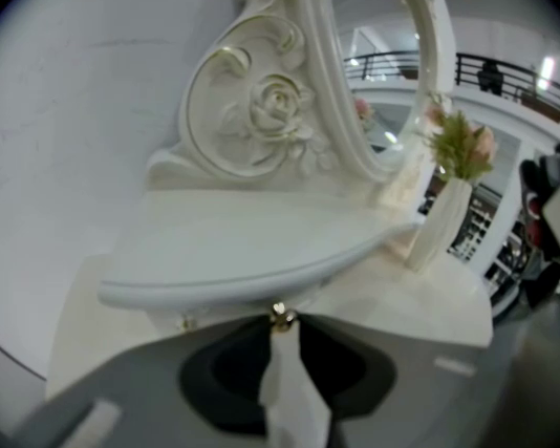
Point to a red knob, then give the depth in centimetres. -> I don't see a red knob.
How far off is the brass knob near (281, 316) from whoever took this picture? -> 9.8cm from the camera.
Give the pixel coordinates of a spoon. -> I can't find the spoon in this picture.
